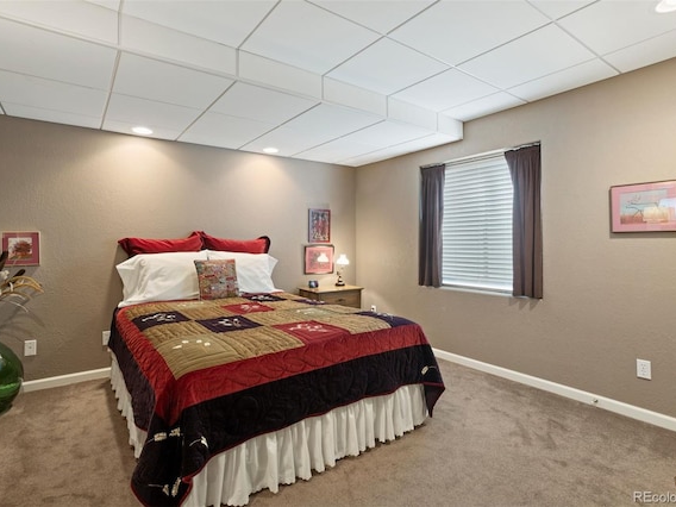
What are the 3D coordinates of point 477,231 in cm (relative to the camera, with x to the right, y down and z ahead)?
(140, -22, 375)

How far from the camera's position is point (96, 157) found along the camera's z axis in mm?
3302

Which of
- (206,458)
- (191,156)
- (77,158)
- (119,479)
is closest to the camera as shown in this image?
(206,458)

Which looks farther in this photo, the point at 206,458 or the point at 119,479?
the point at 119,479

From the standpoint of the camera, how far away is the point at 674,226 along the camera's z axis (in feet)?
8.10

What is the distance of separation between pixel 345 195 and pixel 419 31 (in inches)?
115

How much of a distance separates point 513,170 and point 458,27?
5.21 ft

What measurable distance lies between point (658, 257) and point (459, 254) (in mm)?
1636

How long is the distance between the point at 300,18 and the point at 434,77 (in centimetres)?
117

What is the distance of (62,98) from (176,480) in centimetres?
266

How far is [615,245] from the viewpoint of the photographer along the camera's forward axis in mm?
2735

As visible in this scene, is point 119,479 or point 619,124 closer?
point 119,479

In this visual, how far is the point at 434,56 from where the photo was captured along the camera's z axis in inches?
96.5

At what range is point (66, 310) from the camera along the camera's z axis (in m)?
3.16

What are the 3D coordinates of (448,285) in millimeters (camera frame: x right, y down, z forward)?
(1185, 341, 4013)

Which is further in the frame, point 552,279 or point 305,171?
point 305,171

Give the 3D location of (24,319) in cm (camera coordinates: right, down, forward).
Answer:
(-260, 55, 300)

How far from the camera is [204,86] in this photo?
2.47 m

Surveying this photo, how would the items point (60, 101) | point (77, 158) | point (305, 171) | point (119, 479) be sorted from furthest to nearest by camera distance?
point (305, 171) > point (77, 158) > point (60, 101) > point (119, 479)

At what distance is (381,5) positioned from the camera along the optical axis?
6.33ft

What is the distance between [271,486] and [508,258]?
2.78 meters

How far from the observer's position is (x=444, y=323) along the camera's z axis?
396 centimetres

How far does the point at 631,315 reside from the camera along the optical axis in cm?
267
